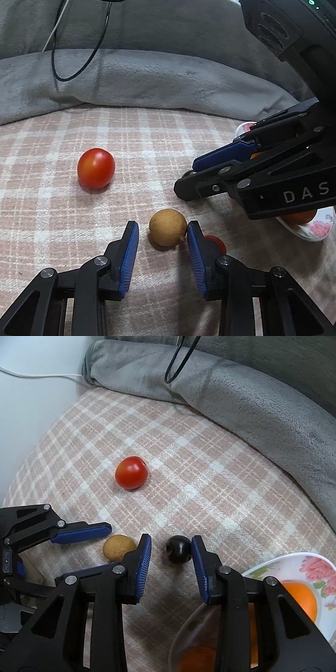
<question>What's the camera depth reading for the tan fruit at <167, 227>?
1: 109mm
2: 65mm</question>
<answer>1</answer>
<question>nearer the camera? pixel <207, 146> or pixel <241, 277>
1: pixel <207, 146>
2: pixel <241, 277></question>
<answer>2</answer>
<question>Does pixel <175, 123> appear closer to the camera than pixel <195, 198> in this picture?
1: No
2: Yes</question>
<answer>1</answer>
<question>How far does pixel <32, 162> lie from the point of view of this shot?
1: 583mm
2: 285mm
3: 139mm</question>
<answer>3</answer>
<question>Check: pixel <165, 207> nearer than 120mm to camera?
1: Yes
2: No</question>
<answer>2</answer>
